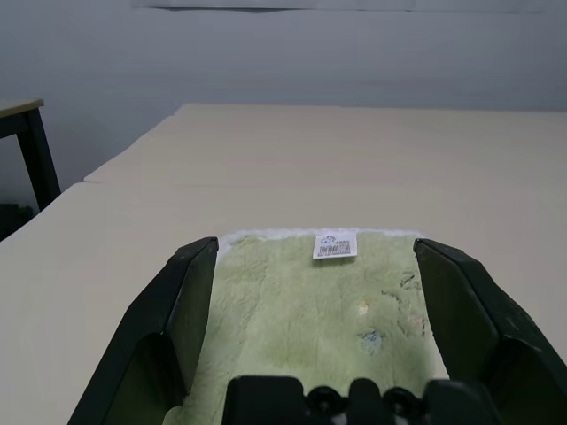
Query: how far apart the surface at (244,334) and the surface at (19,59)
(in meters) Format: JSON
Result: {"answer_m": 1.295}
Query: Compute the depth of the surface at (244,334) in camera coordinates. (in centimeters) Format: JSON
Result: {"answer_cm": 16.1}
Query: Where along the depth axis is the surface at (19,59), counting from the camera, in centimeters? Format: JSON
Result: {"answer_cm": 104.7}
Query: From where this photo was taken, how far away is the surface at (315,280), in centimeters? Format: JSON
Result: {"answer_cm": 18.9}
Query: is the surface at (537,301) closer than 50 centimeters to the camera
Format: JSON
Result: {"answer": true}
